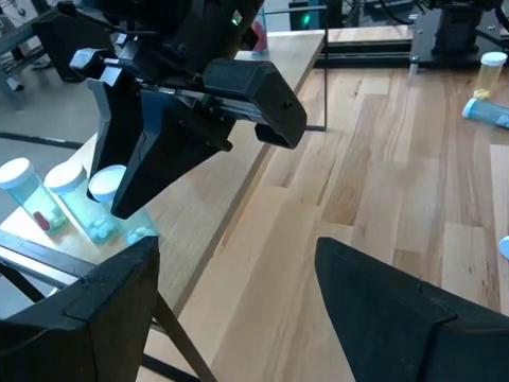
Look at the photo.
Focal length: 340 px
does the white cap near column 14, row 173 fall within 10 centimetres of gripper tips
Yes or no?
No.
